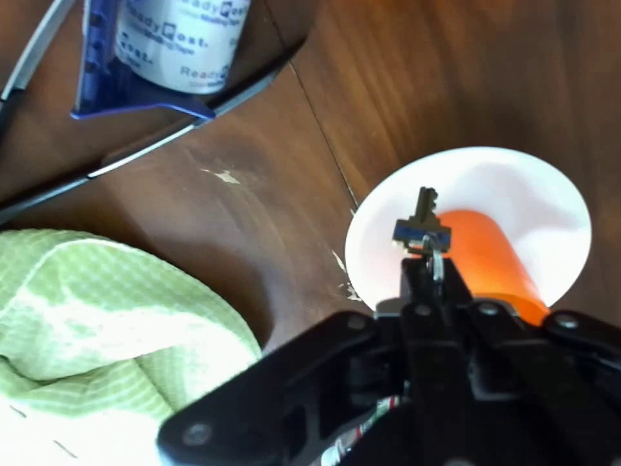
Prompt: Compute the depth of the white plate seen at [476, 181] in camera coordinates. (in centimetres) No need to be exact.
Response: 26

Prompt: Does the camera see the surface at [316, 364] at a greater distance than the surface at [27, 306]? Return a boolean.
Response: false

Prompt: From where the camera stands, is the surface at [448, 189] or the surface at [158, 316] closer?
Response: surface at [448, 189]

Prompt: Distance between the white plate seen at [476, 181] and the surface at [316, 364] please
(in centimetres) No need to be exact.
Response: 19

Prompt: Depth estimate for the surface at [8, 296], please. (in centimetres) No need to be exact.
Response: 32

